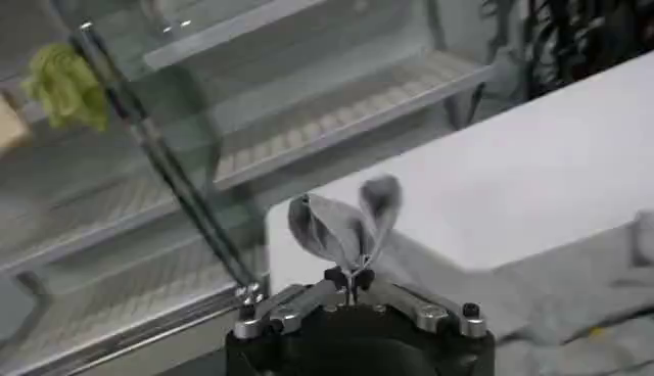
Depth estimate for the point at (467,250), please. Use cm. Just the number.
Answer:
42.4
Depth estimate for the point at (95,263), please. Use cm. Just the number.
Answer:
143.6
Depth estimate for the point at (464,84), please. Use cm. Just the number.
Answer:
101.1
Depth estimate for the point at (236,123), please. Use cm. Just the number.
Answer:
129.3
